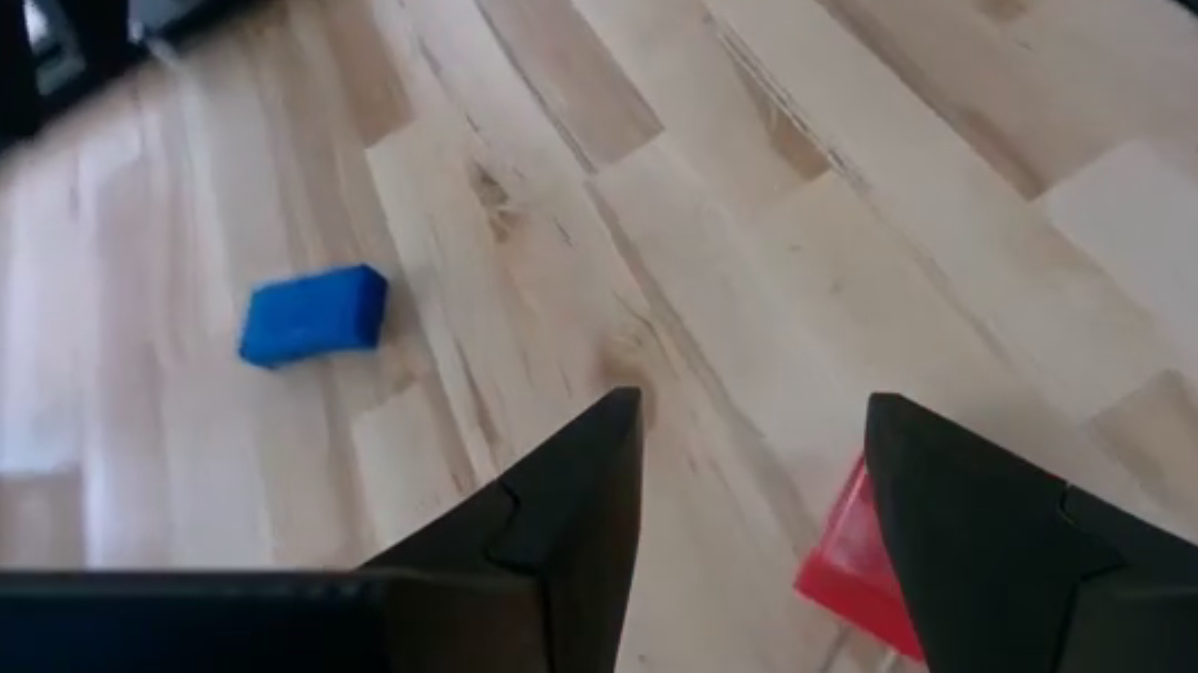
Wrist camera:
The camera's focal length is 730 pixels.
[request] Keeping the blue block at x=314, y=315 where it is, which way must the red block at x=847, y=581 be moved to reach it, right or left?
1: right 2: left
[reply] 2
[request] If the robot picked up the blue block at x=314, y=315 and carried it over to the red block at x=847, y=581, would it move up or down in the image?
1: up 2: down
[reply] 2
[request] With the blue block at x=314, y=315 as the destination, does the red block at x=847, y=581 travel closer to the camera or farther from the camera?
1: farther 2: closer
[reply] 1
